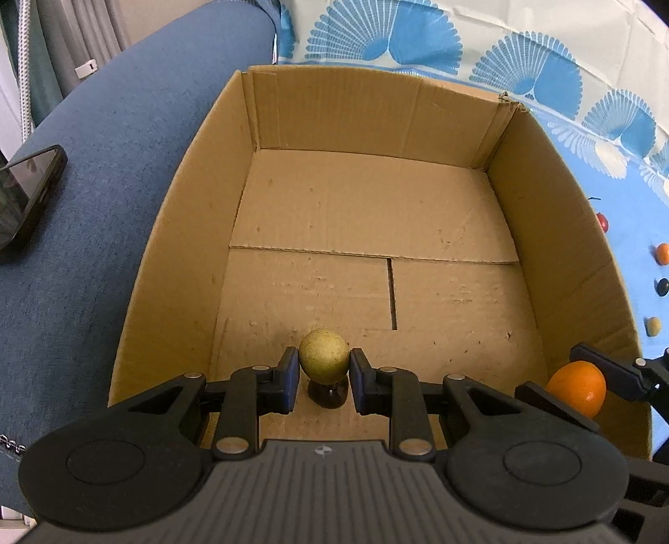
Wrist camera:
- Estimate the distance from the camera to the surface at (314, 194). Answer in centimeters. Answer in JSON.
- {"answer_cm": 28.1}
- What's the depth of the surface at (462, 324) in this frame? Answer in centimeters. Answer in JSON.
- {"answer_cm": 22.7}
- Quick one: depth of the surface at (323, 15)? Answer in centimeters. Answer in JSON.
- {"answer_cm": 36.7}
- Farther one, the surface at (177, 105) or the surface at (283, 100)? Answer in JSON.
- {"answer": "surface at (283, 100)"}
- Need depth of the surface at (111, 88) from the camera. Answer in centimeters. Answer in JSON.
- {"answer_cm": 18.1}
- how far away is the surface at (506, 72) from the camera in this shot
Answer in centimeters. Answer in JSON.
- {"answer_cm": 40.1}
